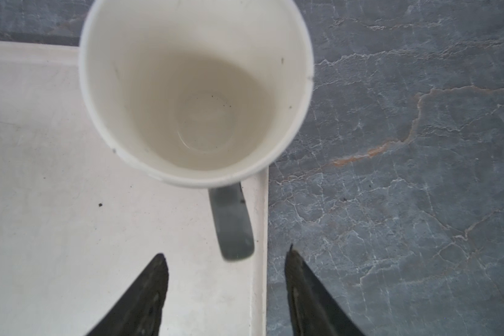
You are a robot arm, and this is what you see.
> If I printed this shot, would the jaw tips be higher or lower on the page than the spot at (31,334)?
higher
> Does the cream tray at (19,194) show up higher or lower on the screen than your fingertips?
higher
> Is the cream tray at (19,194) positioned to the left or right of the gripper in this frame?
left
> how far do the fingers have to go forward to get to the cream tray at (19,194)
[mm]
66 mm
